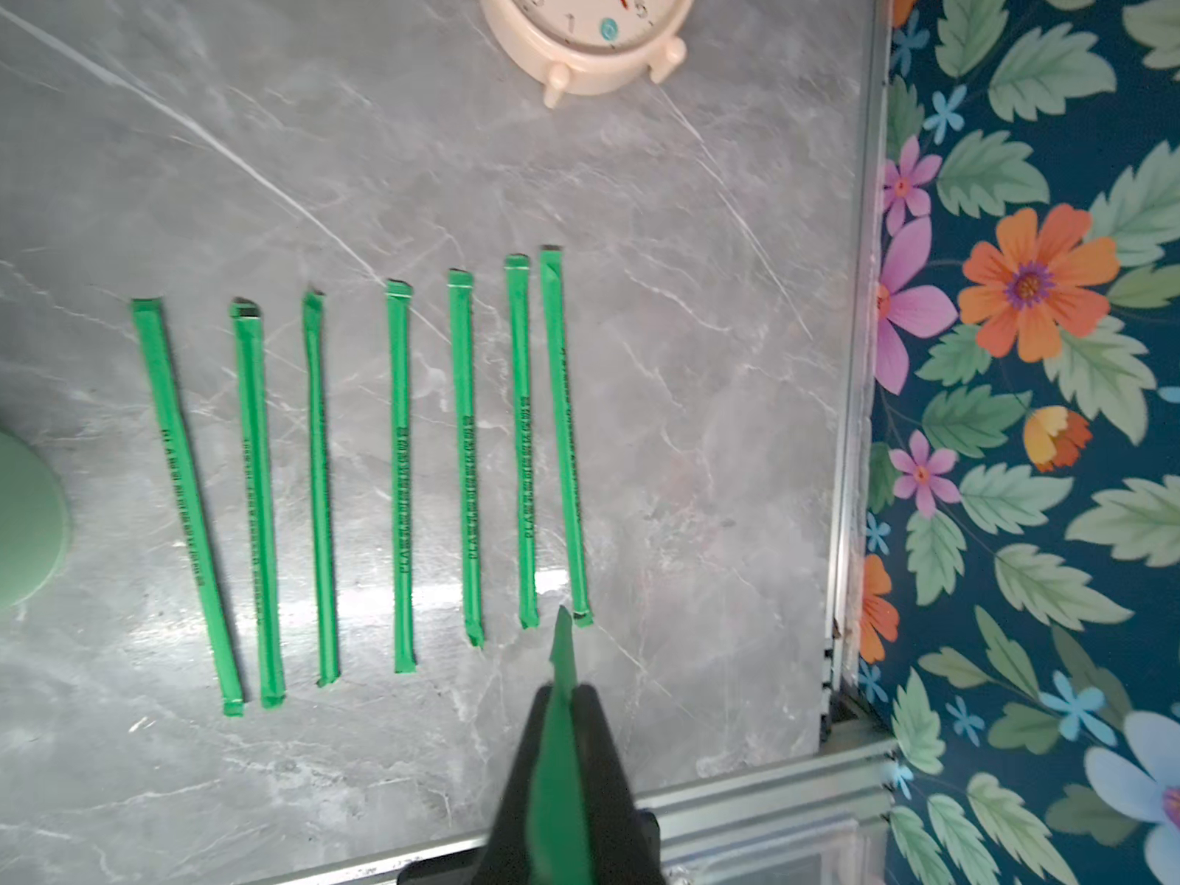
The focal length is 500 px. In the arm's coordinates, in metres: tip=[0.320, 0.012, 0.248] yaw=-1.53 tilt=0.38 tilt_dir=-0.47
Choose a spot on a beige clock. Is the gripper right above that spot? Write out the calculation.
Beige clock: pixel (581, 44)
Going straight down, the gripper lands at: (486, 462)
Gap right in the picture ≈ 0.050 m
Gap up in the picture ≈ 0.217 m
Picture right, in the arm's axes = (cos(yaw), sin(yaw)) = (cos(-1.53), sin(-1.53)) = (0.041, -0.999)
Picture up, in the arm's axes = (-sin(yaw), cos(yaw)) = (0.999, 0.041)
Move = gap right × picture right + gap up × picture up = 0.050 × (0.041, -0.999) + 0.217 × (0.999, 0.041) = (0.219, -0.041) m
Goal = tip + move = (0.320, 0.012) + (0.219, -0.041) = (0.539, -0.029) m
Length of the move = √(0.219² + (-0.041)²) = 0.223 m
Lined up (within 0.02 m)? 0.223 ≥ 0.02, so no
